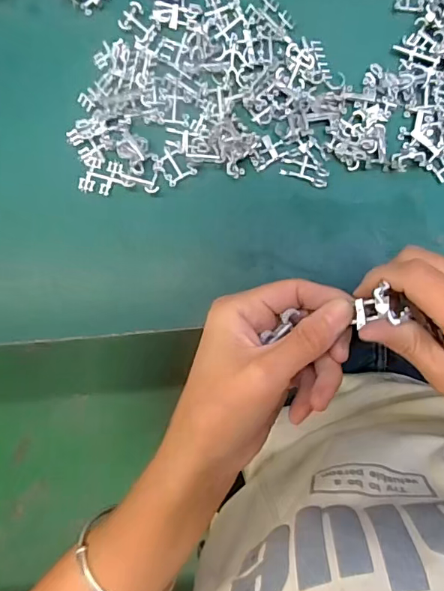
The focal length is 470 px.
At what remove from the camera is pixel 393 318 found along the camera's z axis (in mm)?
208

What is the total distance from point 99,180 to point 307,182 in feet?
0.48

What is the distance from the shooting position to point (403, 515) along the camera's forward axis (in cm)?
21.4

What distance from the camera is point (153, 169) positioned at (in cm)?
34.1

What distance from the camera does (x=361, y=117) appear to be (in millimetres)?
319

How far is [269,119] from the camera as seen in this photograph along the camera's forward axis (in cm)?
32.9

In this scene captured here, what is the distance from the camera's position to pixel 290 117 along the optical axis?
32.4cm

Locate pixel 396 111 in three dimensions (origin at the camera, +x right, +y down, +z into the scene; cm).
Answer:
(12.4, -13.0, 31.9)

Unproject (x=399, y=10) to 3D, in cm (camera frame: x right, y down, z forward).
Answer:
(12.7, -20.4, 32.2)

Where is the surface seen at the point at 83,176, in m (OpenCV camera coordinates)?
(-0.094, -0.084, 0.352)

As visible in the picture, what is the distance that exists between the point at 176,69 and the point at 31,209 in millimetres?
142

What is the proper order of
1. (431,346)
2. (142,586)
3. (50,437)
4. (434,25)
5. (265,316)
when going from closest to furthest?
(431,346)
(265,316)
(142,586)
(434,25)
(50,437)

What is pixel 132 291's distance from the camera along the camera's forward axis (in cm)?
34.1

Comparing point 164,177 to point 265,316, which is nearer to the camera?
point 265,316

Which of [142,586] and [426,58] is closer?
[142,586]

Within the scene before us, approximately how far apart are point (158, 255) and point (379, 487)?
208mm

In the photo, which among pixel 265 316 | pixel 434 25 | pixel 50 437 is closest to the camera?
pixel 265 316

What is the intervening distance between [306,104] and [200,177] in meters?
0.09

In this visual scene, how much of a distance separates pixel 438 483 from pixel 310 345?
0.387ft

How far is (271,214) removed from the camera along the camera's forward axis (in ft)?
1.09

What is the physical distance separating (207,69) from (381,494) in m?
0.30

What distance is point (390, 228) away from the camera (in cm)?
32.1
